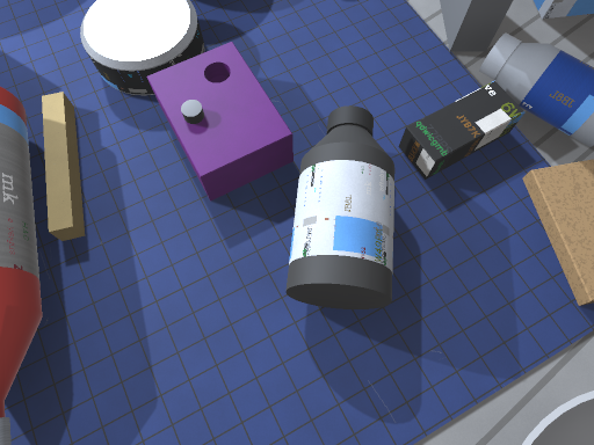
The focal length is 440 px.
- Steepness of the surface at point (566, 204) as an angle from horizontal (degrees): 0
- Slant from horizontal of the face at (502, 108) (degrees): 0
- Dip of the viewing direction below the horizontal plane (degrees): 67
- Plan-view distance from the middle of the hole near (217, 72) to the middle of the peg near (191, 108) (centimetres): 4
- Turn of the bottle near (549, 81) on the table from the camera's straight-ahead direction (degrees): 50
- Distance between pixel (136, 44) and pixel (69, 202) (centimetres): 12
